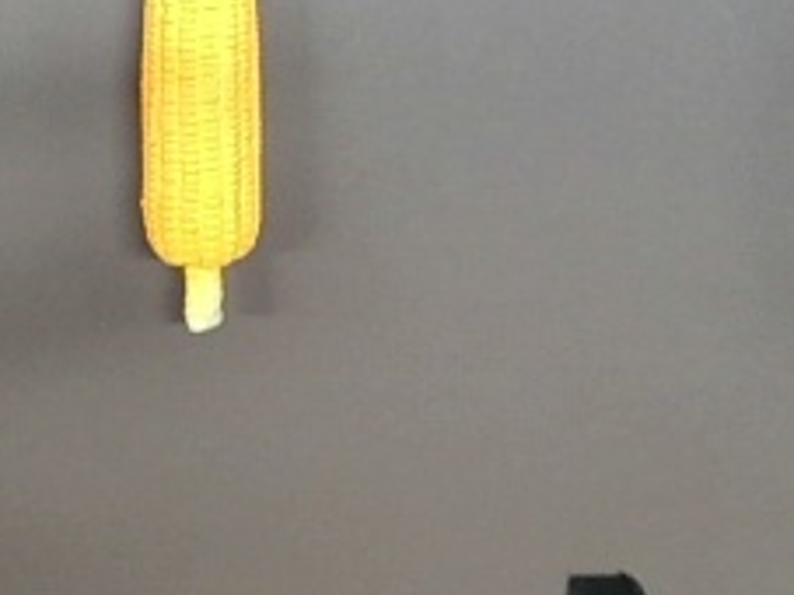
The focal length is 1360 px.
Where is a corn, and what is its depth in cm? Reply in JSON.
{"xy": [204, 85], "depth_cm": 53.7}
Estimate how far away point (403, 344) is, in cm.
59.8
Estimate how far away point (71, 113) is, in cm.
58.4
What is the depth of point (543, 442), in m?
0.60
